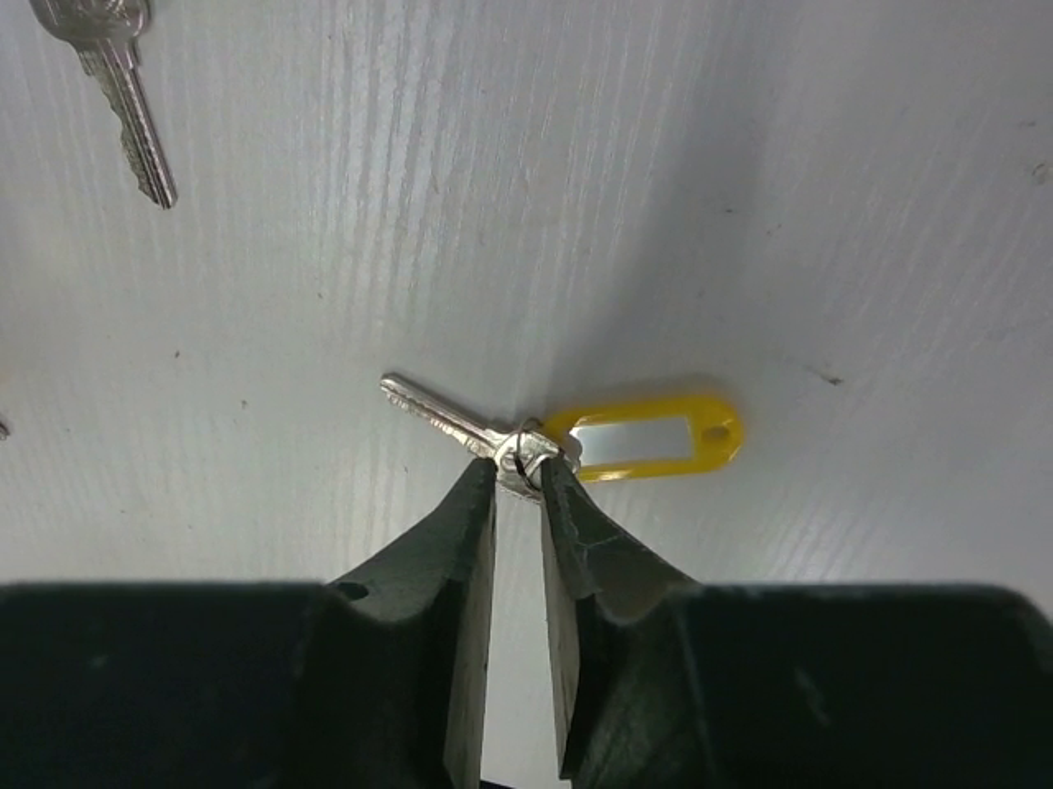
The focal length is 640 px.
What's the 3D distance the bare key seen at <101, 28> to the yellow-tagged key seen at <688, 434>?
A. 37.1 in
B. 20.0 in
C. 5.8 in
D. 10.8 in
C.
